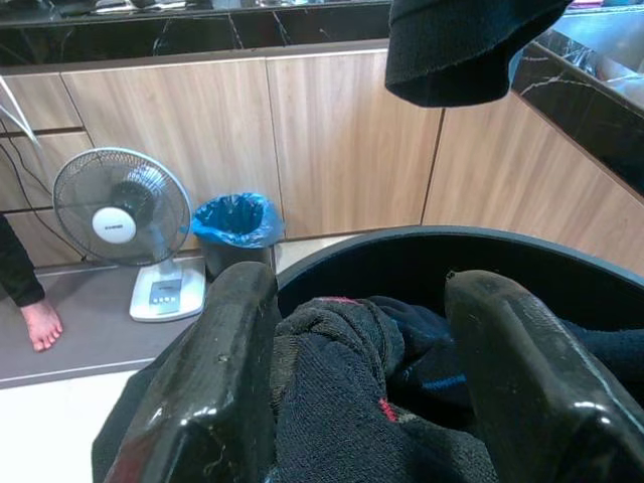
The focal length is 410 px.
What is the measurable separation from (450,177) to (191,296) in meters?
0.858

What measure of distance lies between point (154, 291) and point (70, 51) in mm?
622

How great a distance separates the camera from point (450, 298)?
9.7cm

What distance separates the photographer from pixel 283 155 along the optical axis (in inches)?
45.87

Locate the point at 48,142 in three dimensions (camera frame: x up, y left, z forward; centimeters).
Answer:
(24.3, 68.3, 100.3)

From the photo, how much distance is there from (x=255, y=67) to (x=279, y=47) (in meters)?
0.081

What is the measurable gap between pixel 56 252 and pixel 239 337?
4.548 ft

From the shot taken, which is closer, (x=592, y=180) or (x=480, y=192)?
(x=592, y=180)

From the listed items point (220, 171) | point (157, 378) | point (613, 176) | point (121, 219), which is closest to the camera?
point (157, 378)

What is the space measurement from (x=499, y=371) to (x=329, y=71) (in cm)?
104.8

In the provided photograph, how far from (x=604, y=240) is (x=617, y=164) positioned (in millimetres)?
140

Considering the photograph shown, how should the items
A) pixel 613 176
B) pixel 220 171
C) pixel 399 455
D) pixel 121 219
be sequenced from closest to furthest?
pixel 399 455, pixel 613 176, pixel 121 219, pixel 220 171

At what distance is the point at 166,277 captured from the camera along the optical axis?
119.3cm

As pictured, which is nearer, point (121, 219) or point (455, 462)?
point (455, 462)

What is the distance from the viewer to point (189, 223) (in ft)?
3.462

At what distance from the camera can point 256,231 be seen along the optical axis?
3.826ft

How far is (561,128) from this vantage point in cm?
78.0

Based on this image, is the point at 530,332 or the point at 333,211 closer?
the point at 530,332

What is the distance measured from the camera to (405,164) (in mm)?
1246

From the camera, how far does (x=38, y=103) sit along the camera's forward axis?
37.18 inches

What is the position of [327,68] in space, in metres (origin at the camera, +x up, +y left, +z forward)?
(0.428, -0.004, 1.017)

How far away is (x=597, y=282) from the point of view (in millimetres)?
248

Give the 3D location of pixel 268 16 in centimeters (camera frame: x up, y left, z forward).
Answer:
(52.5, 13.5, 95.3)
